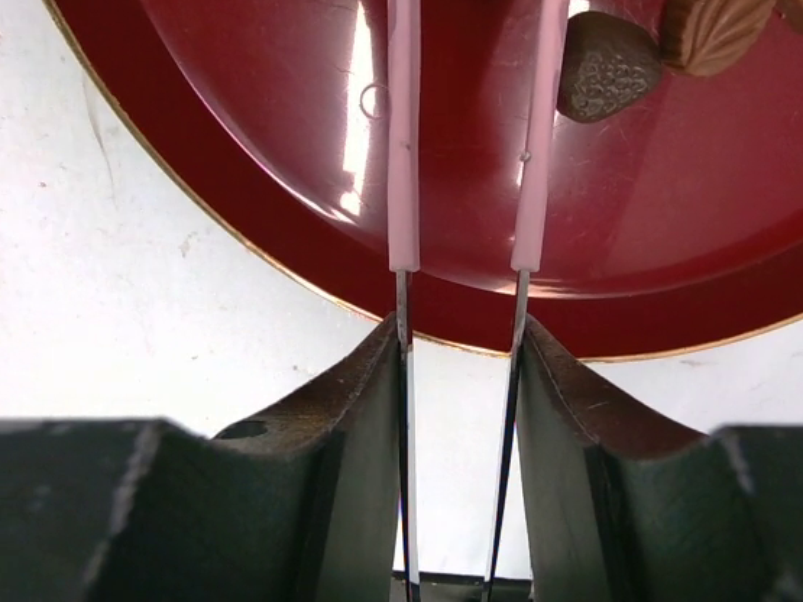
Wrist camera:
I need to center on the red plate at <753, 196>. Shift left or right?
Right

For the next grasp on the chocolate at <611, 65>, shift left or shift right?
Right

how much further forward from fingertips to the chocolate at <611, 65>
55 mm

